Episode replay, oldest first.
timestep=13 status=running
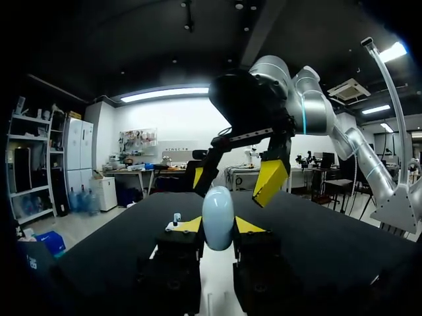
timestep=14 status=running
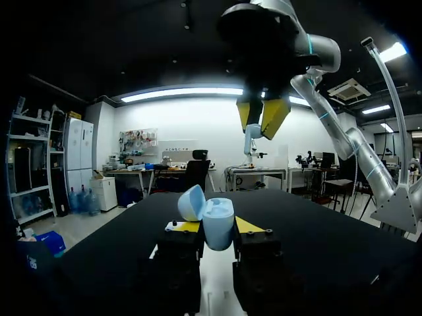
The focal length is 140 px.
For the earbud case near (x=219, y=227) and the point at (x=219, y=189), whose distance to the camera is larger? point at (x=219, y=189)
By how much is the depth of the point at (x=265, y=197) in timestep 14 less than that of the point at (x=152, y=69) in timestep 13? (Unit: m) 1.80
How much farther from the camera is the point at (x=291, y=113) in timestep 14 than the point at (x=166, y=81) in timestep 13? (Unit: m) 0.65
